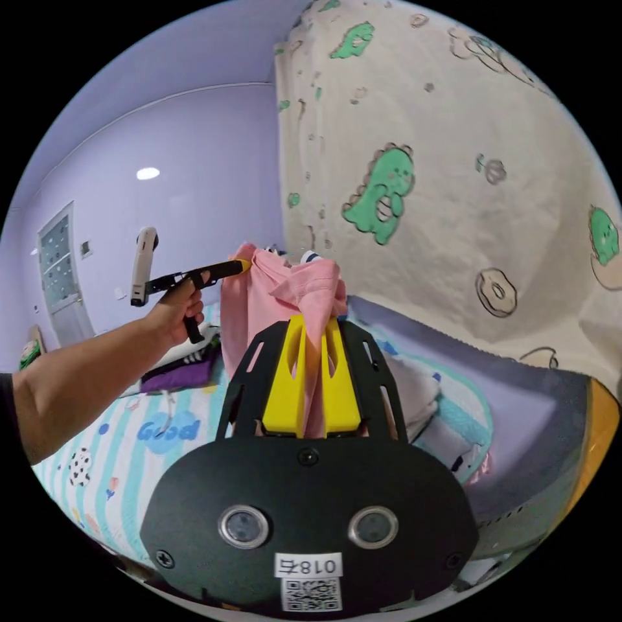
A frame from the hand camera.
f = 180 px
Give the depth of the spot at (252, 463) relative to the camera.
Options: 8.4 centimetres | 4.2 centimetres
4.2 centimetres
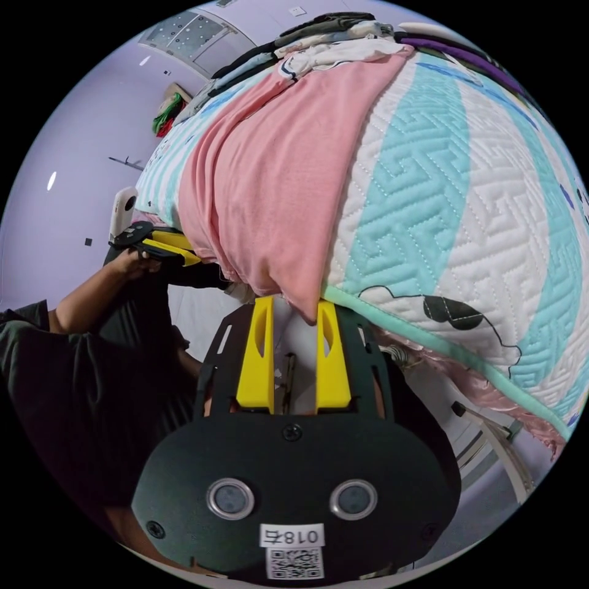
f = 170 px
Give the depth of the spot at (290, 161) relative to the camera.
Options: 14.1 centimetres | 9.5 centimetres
9.5 centimetres
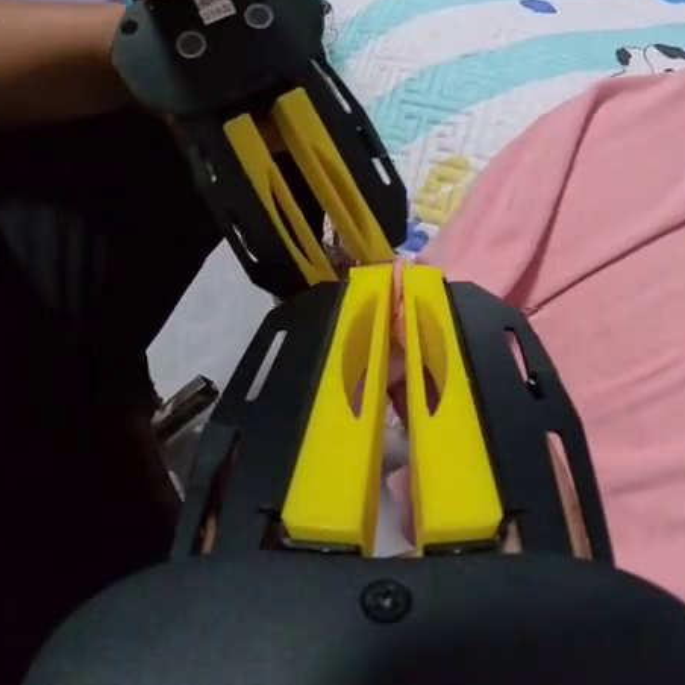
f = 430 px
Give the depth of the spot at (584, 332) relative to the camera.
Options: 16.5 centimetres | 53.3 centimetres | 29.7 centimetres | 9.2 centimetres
16.5 centimetres
